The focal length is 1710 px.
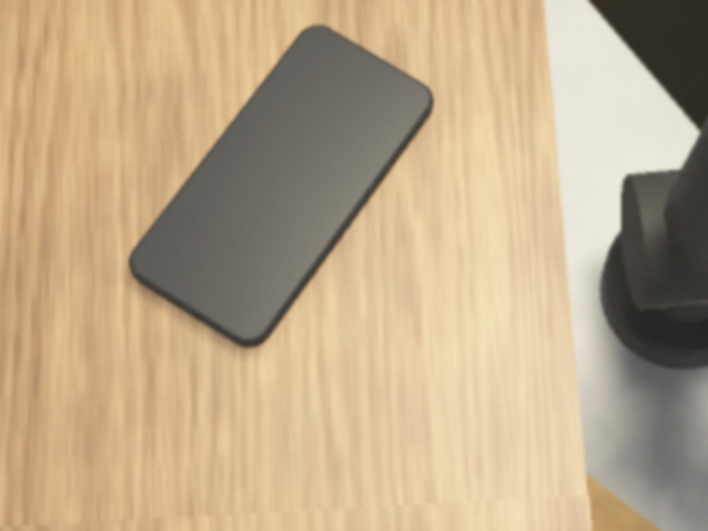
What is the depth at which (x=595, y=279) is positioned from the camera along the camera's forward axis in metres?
1.21

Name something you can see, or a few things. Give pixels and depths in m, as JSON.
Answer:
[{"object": "phone", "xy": [281, 185], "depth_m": 0.749}]

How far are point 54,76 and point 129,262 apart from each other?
0.10 meters

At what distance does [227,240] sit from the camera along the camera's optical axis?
2.427ft

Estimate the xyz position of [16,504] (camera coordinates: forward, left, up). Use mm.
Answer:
(708, 138, -98)

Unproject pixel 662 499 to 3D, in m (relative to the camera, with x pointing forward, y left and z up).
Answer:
(1.151, -0.210, -0.160)

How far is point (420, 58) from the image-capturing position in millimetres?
779

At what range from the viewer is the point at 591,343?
1.20 meters

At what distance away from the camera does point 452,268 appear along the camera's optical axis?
29.16 inches

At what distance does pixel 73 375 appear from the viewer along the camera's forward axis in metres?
0.73

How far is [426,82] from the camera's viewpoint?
2.541 feet

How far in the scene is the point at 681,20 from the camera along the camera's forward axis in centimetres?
133.1
